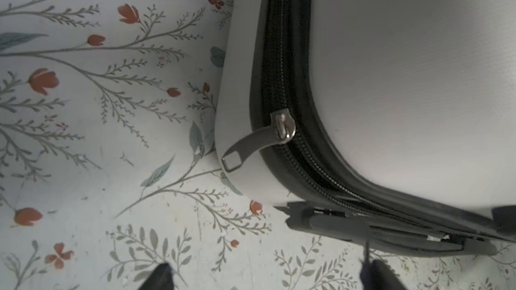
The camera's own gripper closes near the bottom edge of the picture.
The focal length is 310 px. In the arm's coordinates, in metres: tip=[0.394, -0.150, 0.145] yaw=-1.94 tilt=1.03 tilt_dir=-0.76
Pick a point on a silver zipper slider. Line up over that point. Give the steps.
Silver zipper slider: pixel (276, 134)
Spot straight below the gripper: (154, 271)
Gap right in the image: about 0.020 m
Gap up in the image: about 0.055 m
Image right, in the arm's axes = (cos(yaw), sin(yaw)) = (cos(-1.94), sin(-1.94)) = (-0.361, -0.933)
Image up, in the arm's axes = (-sin(yaw), cos(yaw)) = (0.933, -0.361)
Move = gap right * image right + gap up * image up = 0.020 * (-0.361, -0.933) + 0.055 * (0.933, -0.361) = (0.044, -0.039) m
Target = tip + move = (0.394, -0.150) + (0.044, -0.039) = (0.438, -0.189) m
Distance to move = sqrt(0.044^2 + (-0.039)^2) = 0.059 m
Already lined up (within 0.02 m)? 0.059 >= 0.02, so no
